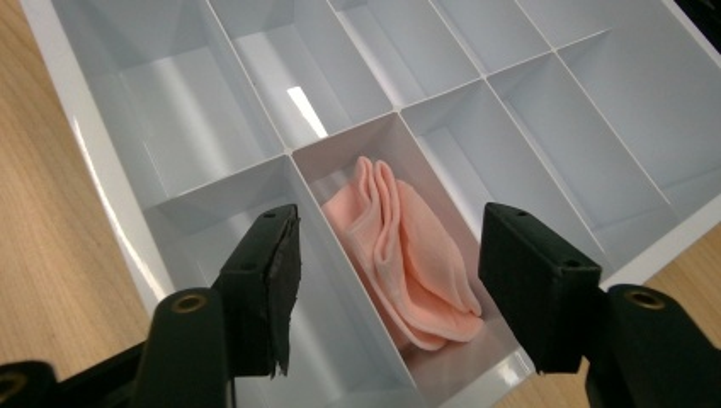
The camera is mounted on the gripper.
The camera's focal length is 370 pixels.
How big is the pale pink cloth located at column 402, row 250 along its longest side? The estimate for the length of the pale pink cloth located at column 402, row 250 is 9.5 centimetres.
Not the length, the width: how wide is the pale pink cloth located at column 402, row 250? A grasp on the pale pink cloth located at column 402, row 250 requires a jaw opening of about 4.2 centimetres.
Which sits in front relative to the camera, the pale pink cloth located at column 402, row 250 or the white divided tray located at column 534, row 106? Of the pale pink cloth located at column 402, row 250 and the white divided tray located at column 534, row 106, nearest the camera position is the pale pink cloth.
